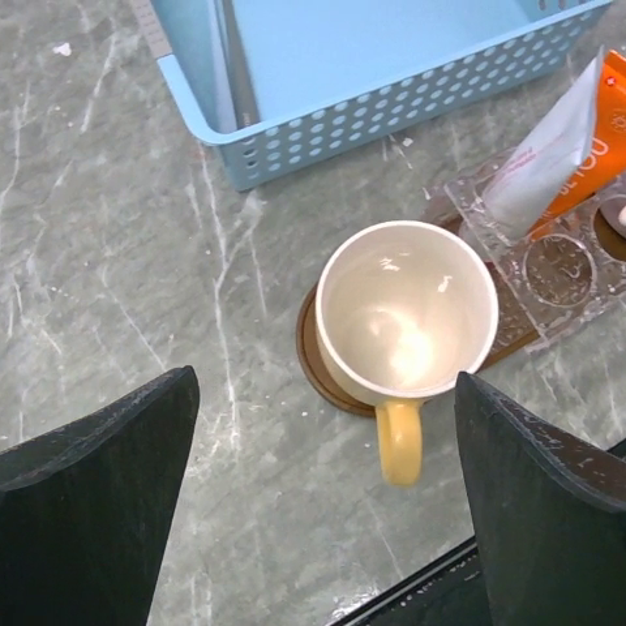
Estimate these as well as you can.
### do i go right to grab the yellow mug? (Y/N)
Y

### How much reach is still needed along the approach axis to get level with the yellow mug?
5.1 inches

